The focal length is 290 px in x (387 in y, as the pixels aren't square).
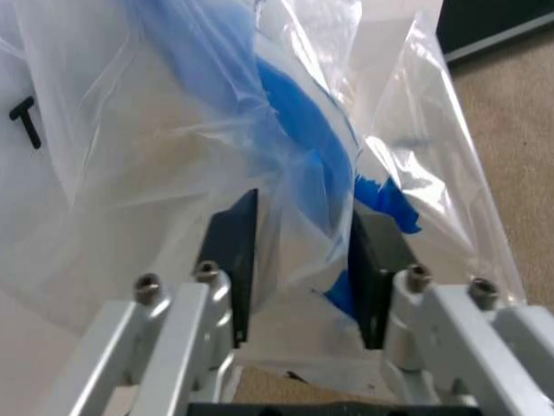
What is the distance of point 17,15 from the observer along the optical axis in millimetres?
167

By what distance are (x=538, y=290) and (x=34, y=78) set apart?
791 millimetres

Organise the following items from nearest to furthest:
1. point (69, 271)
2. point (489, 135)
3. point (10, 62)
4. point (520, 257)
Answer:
1. point (10, 62)
2. point (69, 271)
3. point (520, 257)
4. point (489, 135)

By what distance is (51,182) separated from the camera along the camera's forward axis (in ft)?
0.654

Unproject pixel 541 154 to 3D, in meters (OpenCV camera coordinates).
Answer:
(0.633, -0.096, 0.706)

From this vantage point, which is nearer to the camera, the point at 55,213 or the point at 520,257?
the point at 55,213

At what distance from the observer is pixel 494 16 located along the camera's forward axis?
2.835 ft

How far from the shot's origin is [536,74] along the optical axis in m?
0.819

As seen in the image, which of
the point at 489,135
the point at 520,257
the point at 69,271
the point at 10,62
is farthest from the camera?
the point at 489,135

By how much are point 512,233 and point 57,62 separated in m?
0.793

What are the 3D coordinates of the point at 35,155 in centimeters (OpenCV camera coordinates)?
(-15.7, -2.6, 18.8)

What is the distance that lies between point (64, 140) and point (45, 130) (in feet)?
0.037

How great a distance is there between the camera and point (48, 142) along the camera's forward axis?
19.2 centimetres

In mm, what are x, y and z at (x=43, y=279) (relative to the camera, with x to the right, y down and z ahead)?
(-172, 40, 212)

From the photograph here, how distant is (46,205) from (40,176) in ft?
0.054

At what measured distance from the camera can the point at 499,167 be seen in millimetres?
710

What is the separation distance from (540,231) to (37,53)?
841 millimetres

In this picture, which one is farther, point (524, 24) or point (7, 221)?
point (524, 24)

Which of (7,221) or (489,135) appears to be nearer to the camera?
(7,221)

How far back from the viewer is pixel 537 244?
61.4cm

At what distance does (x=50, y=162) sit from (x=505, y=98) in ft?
3.287

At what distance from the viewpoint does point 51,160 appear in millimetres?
196

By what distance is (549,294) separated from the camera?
0.568 m
